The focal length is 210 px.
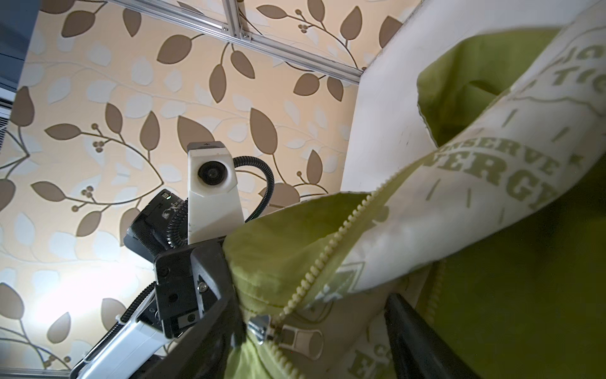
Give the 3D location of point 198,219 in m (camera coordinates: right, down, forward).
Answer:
(-0.102, 0.029, 0.192)

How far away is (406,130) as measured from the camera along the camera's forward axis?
0.383 meters

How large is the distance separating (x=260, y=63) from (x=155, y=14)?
0.327 meters

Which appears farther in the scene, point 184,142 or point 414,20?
point 184,142

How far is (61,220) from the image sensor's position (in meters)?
0.594

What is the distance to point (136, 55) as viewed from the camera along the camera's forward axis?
2.079 feet

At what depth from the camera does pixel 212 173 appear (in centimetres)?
18.8

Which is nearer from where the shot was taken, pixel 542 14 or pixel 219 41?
pixel 542 14

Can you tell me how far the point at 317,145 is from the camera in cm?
74.0

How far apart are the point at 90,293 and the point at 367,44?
1040 millimetres

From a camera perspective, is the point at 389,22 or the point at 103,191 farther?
the point at 103,191

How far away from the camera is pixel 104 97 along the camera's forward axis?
61.6cm

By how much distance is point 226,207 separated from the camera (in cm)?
19.8

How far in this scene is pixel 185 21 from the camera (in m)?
0.648

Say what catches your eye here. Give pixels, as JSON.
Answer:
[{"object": "zipper slider", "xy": [262, 327]}]

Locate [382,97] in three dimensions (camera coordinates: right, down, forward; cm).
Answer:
(17.1, -19.4, 50.7)

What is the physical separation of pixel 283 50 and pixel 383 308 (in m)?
0.767

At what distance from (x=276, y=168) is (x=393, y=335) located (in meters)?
0.657
